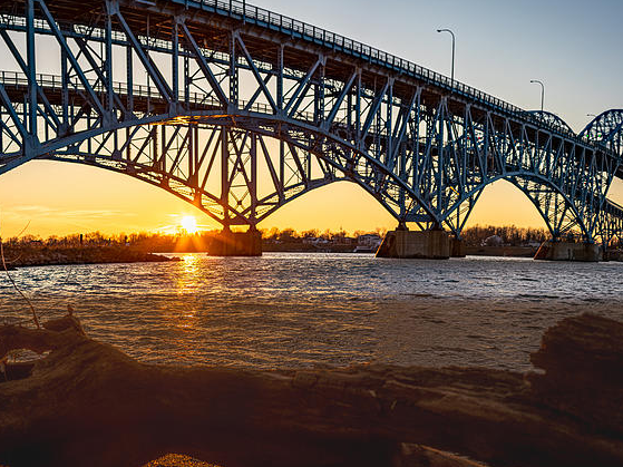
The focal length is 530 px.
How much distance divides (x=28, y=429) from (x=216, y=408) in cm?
106

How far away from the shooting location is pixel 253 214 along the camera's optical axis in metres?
51.0

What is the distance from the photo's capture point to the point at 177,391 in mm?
3193

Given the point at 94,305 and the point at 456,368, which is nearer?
the point at 456,368

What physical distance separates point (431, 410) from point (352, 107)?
4607 centimetres

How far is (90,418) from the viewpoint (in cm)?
295

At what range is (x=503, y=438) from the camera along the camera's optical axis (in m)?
3.09

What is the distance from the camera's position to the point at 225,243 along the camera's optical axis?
55992mm

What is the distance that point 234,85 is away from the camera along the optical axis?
3708 centimetres

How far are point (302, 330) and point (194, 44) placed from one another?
92.4 feet

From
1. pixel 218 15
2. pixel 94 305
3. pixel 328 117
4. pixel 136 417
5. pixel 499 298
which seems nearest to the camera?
pixel 136 417

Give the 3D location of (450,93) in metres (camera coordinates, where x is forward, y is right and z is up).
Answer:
(57.60, 14.21, 14.57)

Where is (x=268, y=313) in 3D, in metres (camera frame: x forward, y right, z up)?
(12.52, -1.06, -1.91)

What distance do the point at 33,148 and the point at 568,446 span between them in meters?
30.0

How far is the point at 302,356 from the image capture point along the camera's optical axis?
7255mm

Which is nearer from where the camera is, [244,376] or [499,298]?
[244,376]

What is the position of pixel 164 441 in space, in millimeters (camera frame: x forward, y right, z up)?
(3041, -877, -1242)

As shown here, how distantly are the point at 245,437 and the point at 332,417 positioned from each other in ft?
1.74

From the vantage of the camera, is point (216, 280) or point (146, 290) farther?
point (216, 280)

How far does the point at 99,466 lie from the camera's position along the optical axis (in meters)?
2.79

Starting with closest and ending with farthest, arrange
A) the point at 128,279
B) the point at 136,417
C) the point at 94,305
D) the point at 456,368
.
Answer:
1. the point at 136,417
2. the point at 456,368
3. the point at 94,305
4. the point at 128,279

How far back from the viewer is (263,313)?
1250 cm

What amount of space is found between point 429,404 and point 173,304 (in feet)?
38.9
